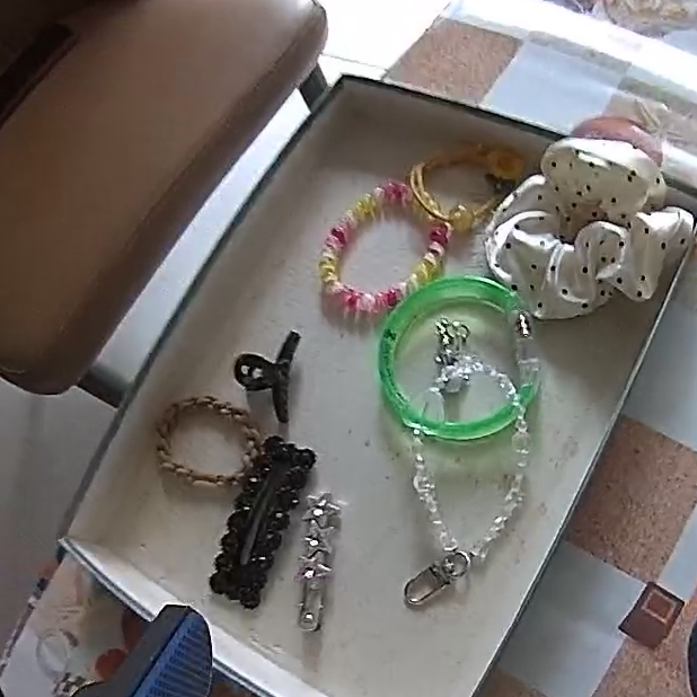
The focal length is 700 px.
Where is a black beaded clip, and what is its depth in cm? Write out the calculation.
Pixel: (274, 478)
Endpoints: (227, 597), (289, 442)
Size in the image = sqrt((289 - 227)**2 + (597 - 442)**2) = 167 px
True size ~ 8.0 cm
Depth = focal length * true size / size in the image = 700 * 8.0 / 167 = 33.5 cm
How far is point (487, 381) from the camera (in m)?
0.323
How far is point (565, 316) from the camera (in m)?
0.316
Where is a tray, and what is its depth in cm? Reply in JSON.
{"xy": [387, 677], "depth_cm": 29.7}
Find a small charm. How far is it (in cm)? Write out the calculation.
Pixel: (325, 514)
Endpoints: (307, 632), (325, 492)
Size in the image = sqrt((325 - 307)**2 + (632 - 492)**2) = 141 px
True size ~ 6.5 cm
Depth = focal length * true size / size in the image = 700 * 6.5 / 141 = 32.3 cm
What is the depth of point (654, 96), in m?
0.358
